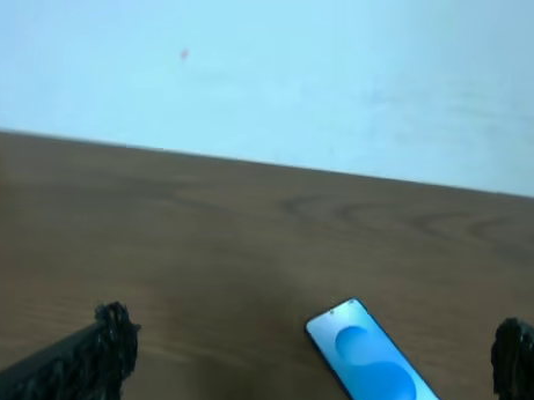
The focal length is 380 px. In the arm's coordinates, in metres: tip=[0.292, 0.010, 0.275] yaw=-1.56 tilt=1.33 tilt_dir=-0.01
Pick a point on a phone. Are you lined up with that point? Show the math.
Phone: pixel (389, 392)
Where the gripper would land if lowered straight down: below the picture
Gap right in the picture ≈ 0.108 m
Gap up in the picture ≈ 0.113 m
Picture right, in the arm's axes = (cos(yaw), sin(yaw)) = (cos(-1.56), sin(-1.56)) = (0.011, -1.000)
Picture up, in the arm's axes = (-sin(yaw), cos(yaw)) = (1.000, 0.011)
Move = gap right * picture right + gap up * picture up = 0.108 * (0.011, -1.000) + 0.113 * (1.000, 0.011) = (0.114, -0.107) m
Target = tip + move = (0.292, 0.010) + (0.114, -0.107) = (0.406, -0.097) m
Length of the move = sqrt(0.114^2 + (-0.107)^2) = 0.156 m
Lined up (within 0.02 m)? 0.156 >= 0.02, so no
